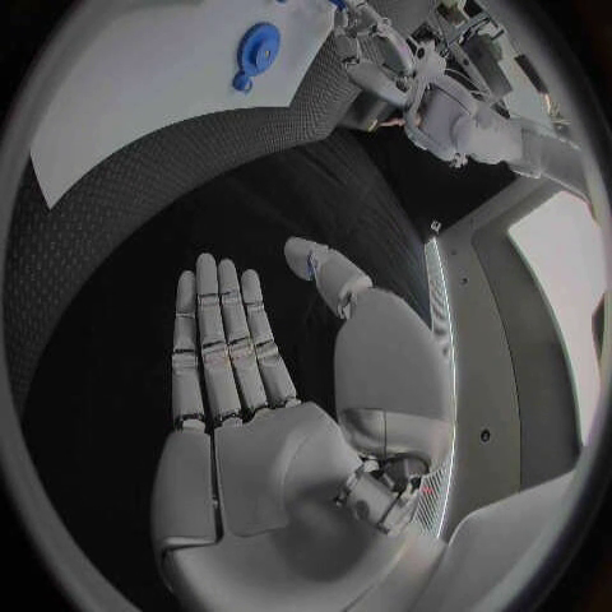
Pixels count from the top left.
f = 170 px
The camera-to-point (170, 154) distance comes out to 15.1 cm.
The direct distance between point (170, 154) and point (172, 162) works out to 1.4 cm.
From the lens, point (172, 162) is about 16.4 cm away.
